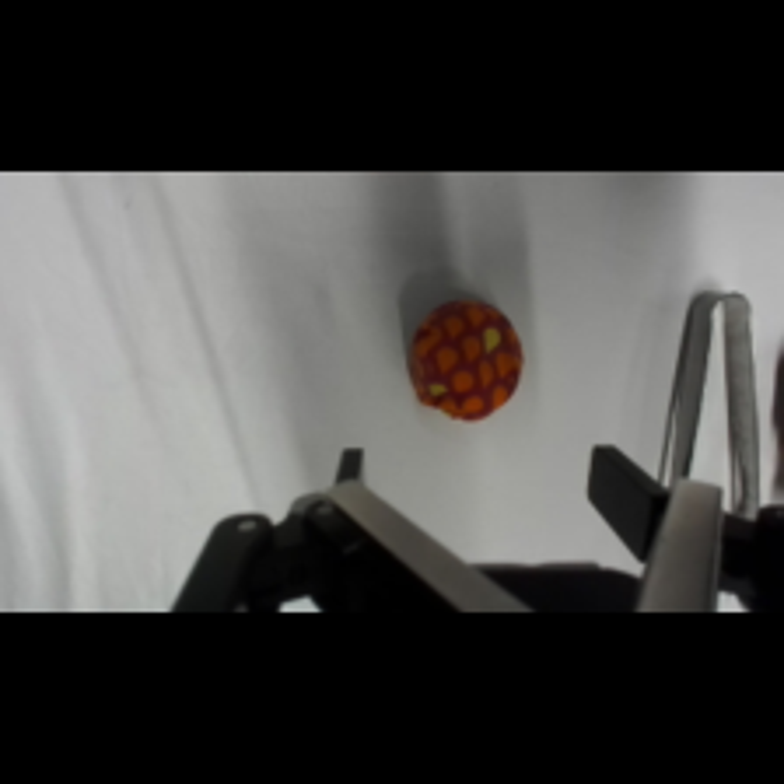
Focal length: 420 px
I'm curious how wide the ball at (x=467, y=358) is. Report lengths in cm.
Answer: I'd say 5.9 cm.
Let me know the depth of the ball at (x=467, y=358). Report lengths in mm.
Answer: 218 mm or so.
